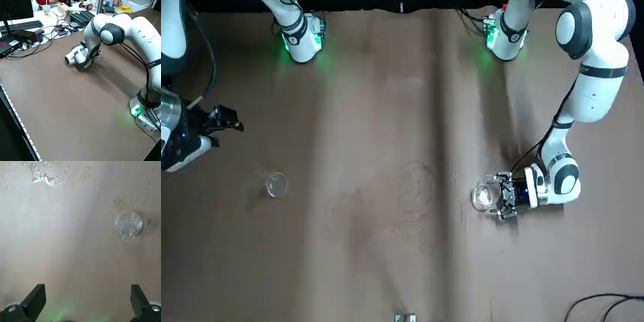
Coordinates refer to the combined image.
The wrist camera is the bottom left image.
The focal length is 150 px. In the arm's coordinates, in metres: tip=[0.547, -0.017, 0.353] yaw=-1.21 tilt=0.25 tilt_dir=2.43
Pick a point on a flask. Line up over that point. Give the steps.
Flask: at (130, 224)
Going straight down, the gripper lands at: (117, 227)
Gap right in the picture ≈ 0.041 m
Gap up in the picture ≈ 0.009 m
Picture right, in the arm's axes = (cos(yaw), sin(yaw)) = (cos(-1.21), sin(-1.21)) = (0.353, -0.936)
Picture up, in the arm's axes = (-sin(yaw), cos(yaw)) = (0.936, 0.353)
Move = gap right × picture right + gap up × picture up = 0.041 × (0.353, -0.936) + 0.009 × (0.936, 0.353) = (0.023, -0.035) m
Target = tip + move = (0.547, -0.017) + (0.023, -0.035) = (0.570, -0.052) m
Distance to move = √(0.023² + (-0.035)²) = 0.042 m
Lined up already (within 0.02 m)? 0.042 ≥ 0.02, so no
